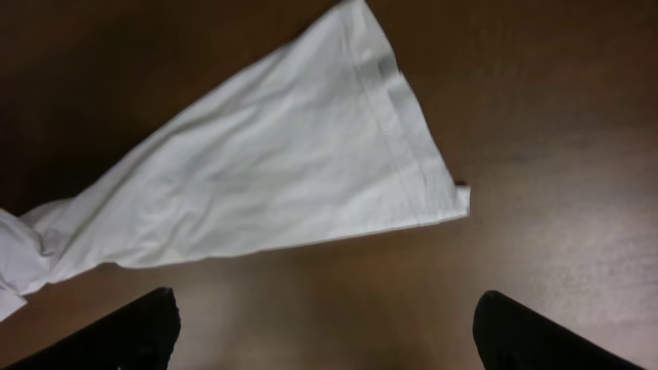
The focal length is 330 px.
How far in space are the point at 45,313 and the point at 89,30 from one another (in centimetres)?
42.8

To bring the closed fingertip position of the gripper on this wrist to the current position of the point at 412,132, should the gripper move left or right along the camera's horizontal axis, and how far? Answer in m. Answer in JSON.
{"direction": "right", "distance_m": 0.086}

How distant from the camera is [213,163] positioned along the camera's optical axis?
1.234 ft

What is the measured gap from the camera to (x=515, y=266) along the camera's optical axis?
344 millimetres

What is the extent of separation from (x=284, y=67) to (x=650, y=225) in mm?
381

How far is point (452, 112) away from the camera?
0.319m

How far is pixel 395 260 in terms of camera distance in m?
0.368

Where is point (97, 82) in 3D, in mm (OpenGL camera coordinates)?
(-269, 119, -389)

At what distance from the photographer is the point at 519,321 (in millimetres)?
74

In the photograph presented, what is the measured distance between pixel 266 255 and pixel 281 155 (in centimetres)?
12.5

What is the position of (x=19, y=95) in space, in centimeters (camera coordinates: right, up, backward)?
(-38.6, 11.2, -41.6)

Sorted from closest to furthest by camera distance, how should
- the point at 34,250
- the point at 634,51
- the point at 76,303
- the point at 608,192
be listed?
the point at 634,51
the point at 608,192
the point at 34,250
the point at 76,303

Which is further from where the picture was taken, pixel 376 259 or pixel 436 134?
pixel 376 259

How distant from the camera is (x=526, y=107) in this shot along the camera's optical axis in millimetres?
305

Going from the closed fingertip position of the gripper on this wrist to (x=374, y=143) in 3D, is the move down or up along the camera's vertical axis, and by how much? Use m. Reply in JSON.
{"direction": "up", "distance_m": 0.076}

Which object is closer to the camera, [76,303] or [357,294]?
[357,294]

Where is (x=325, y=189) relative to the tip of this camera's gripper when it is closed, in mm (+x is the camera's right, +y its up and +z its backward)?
(0, 29, -264)

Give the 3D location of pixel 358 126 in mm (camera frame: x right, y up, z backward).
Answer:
(33, 57, -337)

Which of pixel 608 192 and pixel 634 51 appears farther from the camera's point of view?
pixel 608 192

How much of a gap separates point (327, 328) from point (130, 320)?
37.0 centimetres

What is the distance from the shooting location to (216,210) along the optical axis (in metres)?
0.391

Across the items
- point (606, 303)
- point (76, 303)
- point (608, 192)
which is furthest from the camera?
point (76, 303)

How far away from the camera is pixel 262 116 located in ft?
1.162

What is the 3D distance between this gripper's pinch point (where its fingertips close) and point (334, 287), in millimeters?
310

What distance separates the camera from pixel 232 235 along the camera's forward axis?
398 mm

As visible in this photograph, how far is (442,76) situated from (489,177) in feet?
0.356

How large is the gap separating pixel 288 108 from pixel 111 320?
29.6cm
